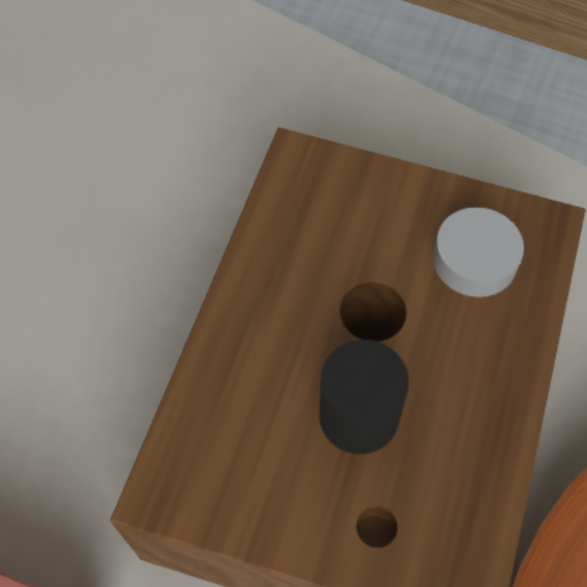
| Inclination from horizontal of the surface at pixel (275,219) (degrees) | 0 |
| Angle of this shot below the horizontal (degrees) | 62 |
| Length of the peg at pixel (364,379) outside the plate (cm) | 2.8 |
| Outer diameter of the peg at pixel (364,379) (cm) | 2.4 |
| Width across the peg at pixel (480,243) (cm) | 2.8 |
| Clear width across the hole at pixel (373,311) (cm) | 2.1 |
